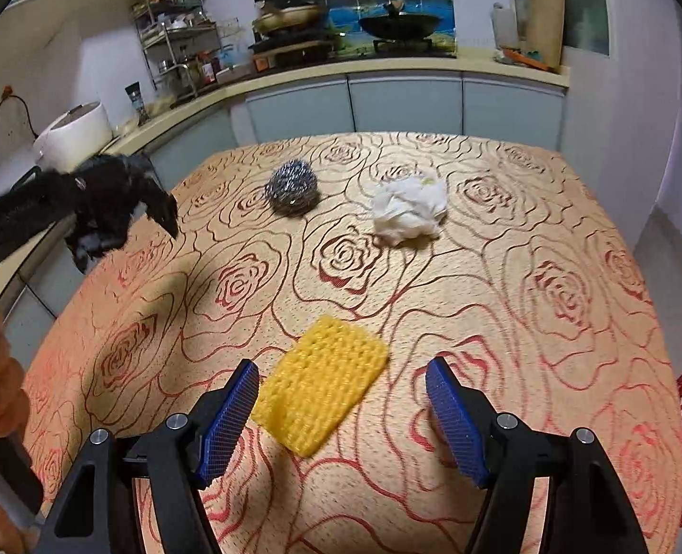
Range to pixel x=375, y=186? 30.9 cm.
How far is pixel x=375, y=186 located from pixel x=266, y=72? 98.7 cm.
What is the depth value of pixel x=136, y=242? 33.3 cm.
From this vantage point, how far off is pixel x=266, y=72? 91.7 cm.
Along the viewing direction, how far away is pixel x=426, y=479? 11.3 cm.
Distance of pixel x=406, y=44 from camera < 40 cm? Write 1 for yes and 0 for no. 0
